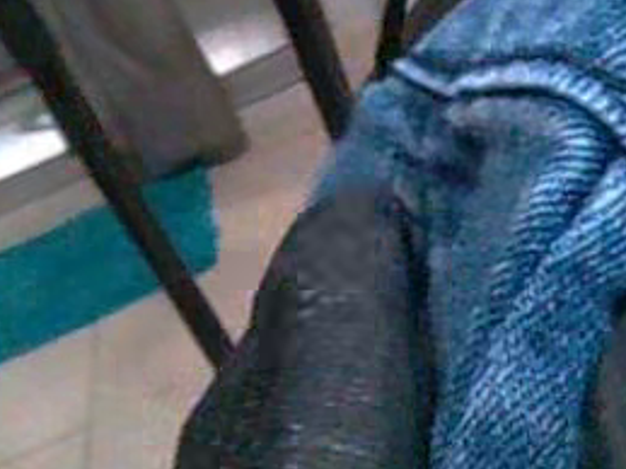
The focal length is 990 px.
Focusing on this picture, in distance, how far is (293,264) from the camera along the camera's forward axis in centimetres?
7.5

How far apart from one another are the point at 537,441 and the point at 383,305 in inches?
0.53

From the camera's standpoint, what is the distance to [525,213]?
0.216ft

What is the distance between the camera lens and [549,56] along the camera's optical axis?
0.072m

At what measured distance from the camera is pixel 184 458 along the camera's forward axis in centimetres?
6.5

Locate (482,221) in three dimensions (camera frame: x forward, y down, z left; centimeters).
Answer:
(6.9, -0.1, -1.2)

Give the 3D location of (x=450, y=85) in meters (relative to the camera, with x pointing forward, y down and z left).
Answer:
(0.078, -0.012, -0.011)

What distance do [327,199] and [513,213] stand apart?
22 millimetres

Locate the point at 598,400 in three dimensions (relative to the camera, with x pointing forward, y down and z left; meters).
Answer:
(0.061, 0.010, -0.018)

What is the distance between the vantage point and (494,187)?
70 mm

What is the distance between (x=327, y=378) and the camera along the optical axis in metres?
0.062

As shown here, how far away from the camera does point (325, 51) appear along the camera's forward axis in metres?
0.800

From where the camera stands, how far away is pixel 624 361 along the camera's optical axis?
63 millimetres

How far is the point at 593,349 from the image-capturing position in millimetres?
64
